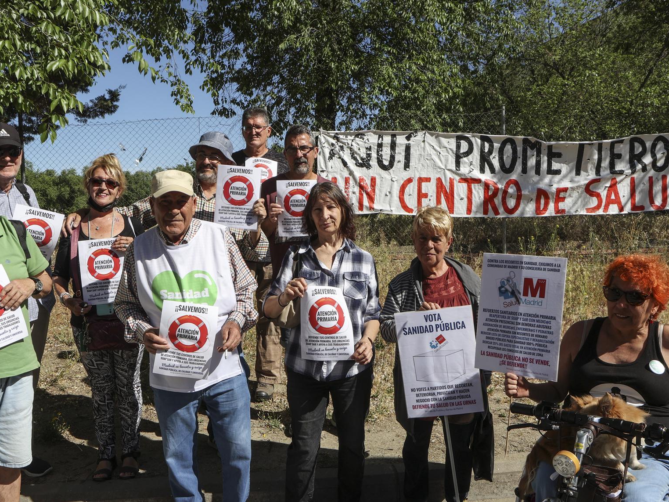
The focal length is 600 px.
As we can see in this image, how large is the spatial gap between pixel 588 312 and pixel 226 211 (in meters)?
4.91

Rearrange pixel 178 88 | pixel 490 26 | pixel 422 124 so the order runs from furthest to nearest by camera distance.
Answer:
1. pixel 490 26
2. pixel 422 124
3. pixel 178 88

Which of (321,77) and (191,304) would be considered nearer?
(191,304)

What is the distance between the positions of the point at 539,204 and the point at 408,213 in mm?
1723

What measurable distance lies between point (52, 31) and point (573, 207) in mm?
6436

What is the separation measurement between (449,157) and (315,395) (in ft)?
16.2

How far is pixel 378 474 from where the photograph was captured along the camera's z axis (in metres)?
4.03

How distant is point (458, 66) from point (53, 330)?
41.2 feet

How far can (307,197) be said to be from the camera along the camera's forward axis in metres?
4.00

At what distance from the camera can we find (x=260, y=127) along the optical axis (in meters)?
4.68

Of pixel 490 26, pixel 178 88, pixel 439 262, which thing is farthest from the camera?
pixel 490 26

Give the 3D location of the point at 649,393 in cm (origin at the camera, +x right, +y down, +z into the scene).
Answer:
(147, 67, 286)

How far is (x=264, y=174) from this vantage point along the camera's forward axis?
13.9 ft

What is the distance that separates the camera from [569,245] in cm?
1023

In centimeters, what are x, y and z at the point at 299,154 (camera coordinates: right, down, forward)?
(-25, -68, 426)

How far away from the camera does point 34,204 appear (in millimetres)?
4073

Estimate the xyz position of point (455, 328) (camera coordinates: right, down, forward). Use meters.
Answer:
(0.62, 0.40, 3.12)

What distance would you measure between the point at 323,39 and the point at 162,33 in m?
3.67

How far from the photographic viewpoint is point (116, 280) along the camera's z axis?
11.9ft

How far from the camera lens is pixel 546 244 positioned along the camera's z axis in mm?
11369

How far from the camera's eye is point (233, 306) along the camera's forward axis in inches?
120

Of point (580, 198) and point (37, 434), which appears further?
point (580, 198)
